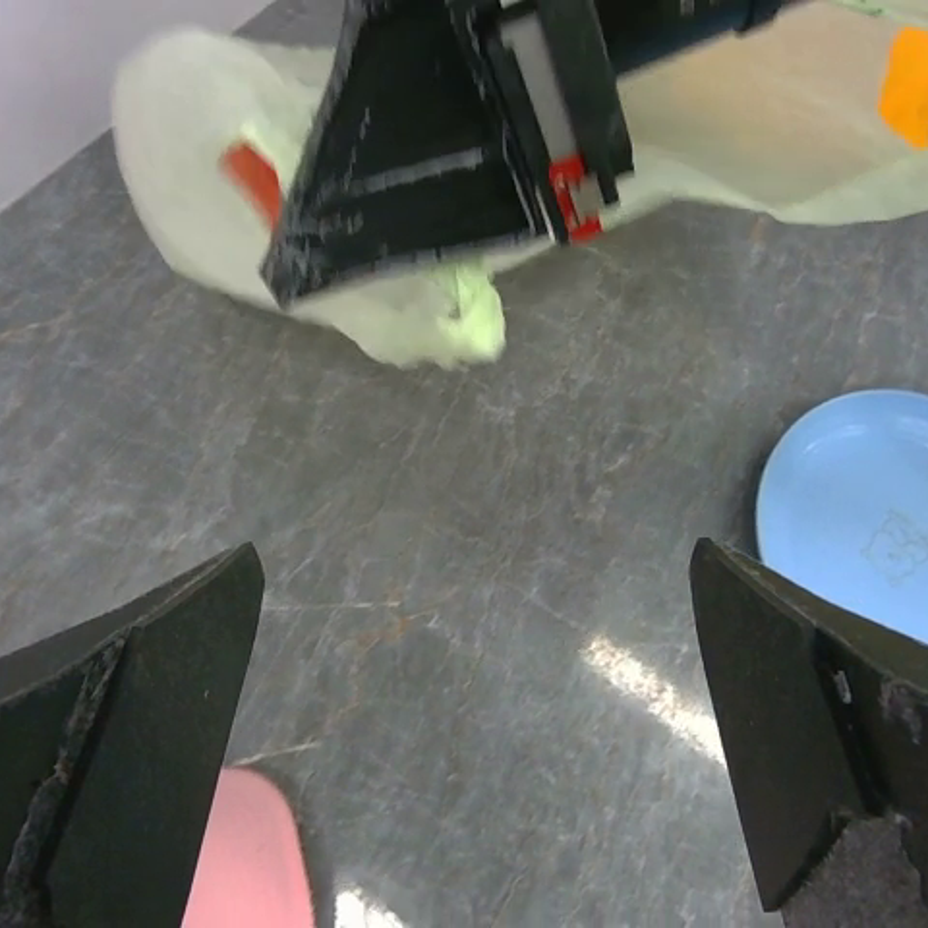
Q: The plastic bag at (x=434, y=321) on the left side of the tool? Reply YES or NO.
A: YES
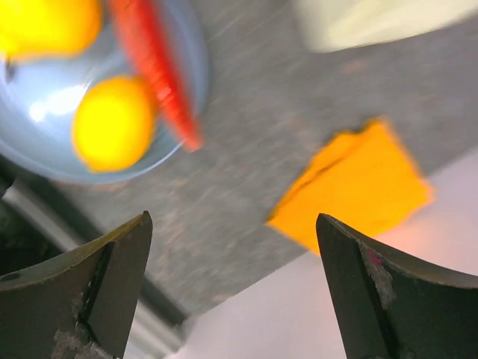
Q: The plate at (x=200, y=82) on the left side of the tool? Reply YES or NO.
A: YES
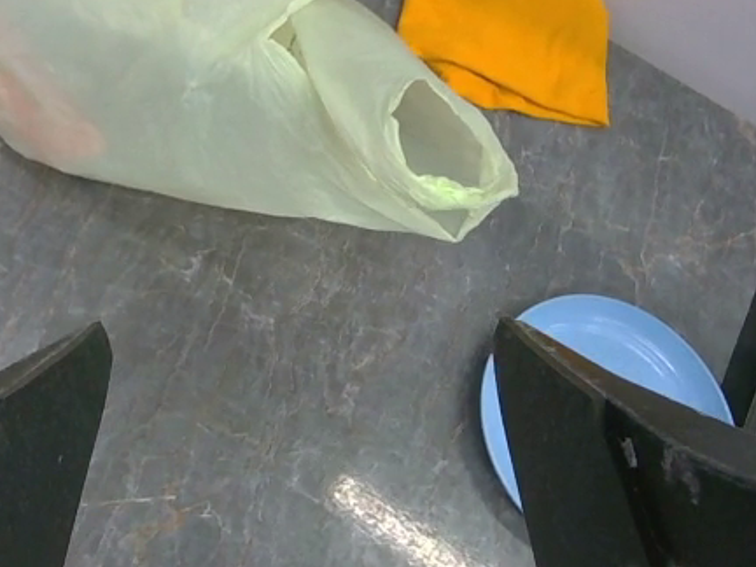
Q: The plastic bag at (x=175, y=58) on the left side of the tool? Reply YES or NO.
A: YES
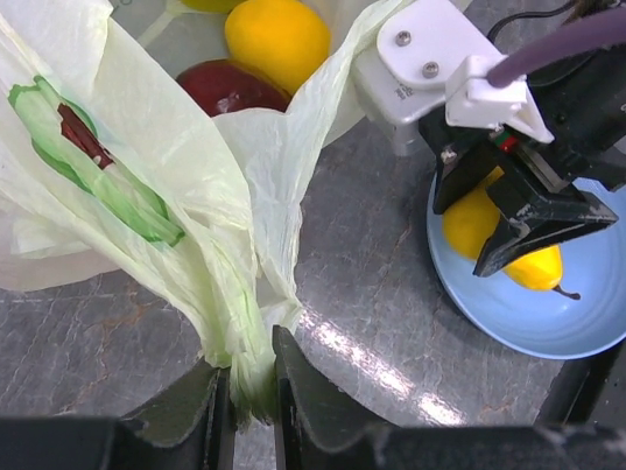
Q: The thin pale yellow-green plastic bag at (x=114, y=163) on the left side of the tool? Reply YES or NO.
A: YES
